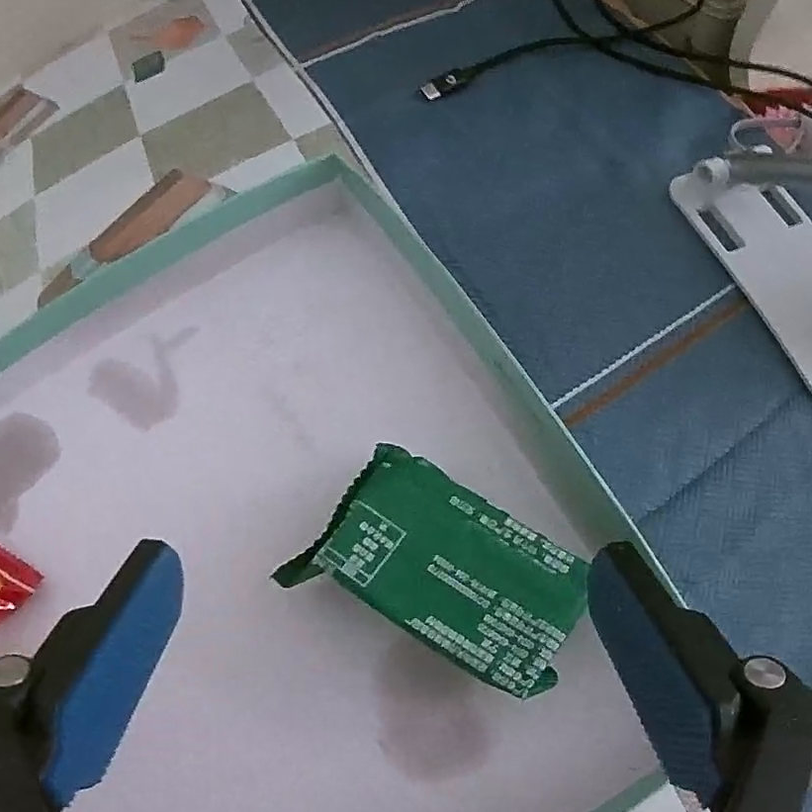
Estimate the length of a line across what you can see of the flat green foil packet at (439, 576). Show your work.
Physical size ≈ 4.1 cm
Edge pixels: (411, 636), (479, 495)
Apparent size = √((479 - 411)² + (636 - 495)²) = 157 px
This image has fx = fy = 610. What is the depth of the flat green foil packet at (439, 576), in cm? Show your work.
Depth = focal length · physical size / apparent size = 610 · 4.1 / 157 = 15.9 cm
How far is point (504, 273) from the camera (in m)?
0.22
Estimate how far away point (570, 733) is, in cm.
14.9
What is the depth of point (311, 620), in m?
0.17
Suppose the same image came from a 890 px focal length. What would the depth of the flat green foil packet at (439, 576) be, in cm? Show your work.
Depth = focal length · physical size / apparent size = 890 · 4.1 / 157 = 23.2 cm
